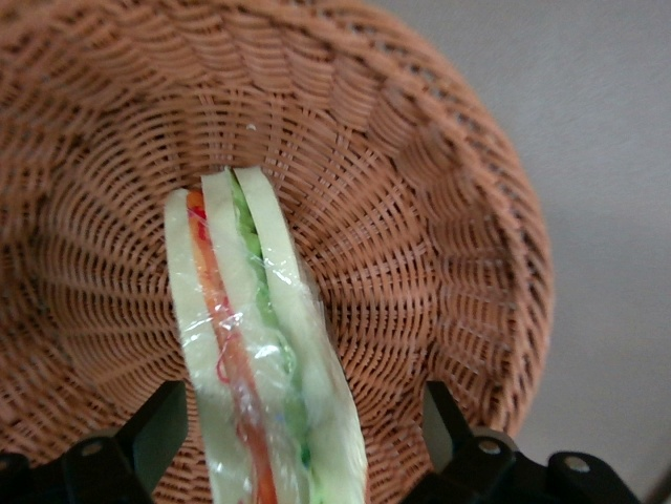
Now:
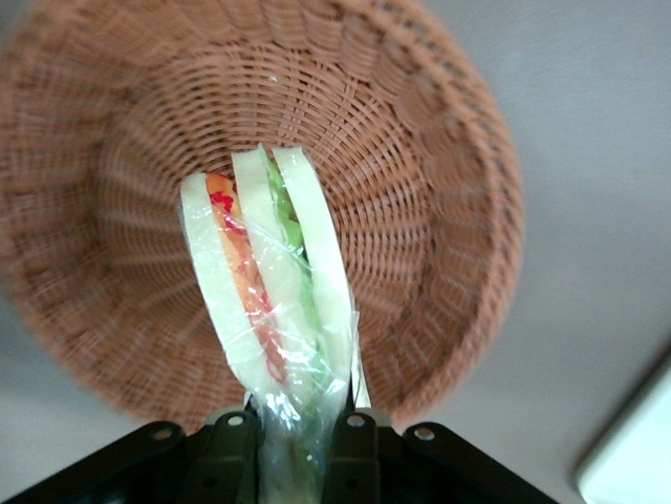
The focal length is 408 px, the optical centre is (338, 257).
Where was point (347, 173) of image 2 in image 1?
[339, 237]
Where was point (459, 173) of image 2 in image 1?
[474, 241]
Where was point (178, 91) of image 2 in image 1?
[138, 140]
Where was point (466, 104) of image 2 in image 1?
[484, 163]
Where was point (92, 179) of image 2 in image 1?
[35, 238]
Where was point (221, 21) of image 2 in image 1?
[189, 61]
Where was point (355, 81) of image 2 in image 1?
[349, 130]
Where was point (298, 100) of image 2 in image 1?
[281, 151]
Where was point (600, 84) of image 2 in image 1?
[630, 136]
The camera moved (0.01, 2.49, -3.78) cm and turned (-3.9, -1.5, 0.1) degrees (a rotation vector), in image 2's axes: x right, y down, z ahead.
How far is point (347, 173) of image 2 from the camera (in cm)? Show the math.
In image 1: (339, 237)
Lens distortion: small
Corrected for the turn = (339, 237) rotated by (3.9, 1.5, -0.1) degrees = (350, 209)
Shift in y = 209 - 173 = 36 px
Pixels from centre = 209 - 257 = -48 px
Depth = (focal length × move down - pixels from centre × move ahead) / shift = (408 × 2.49 - (-48) × (-3.78)) / 36 = (1015.92 - 181.44) / 36 = 834.48 / 36 = 23.2 cm
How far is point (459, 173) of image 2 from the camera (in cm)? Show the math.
In image 1: (474, 241)
Lens distortion: small
Corrected for the turn = (474, 241) rotated by (3.9, 1.5, -0.1) degrees = (487, 213)
Shift in y = 213 - 173 = 40 px
Pixels from centre = 213 - 257 = -44 px
Depth = (focal length × move down - pixels from centre × move ahead) / shift = (408 × 2.49 - (-44) × (-3.78)) / 40 = (1015.92 - 166.32) / 40 = 849.6 / 40 = 21.2 cm
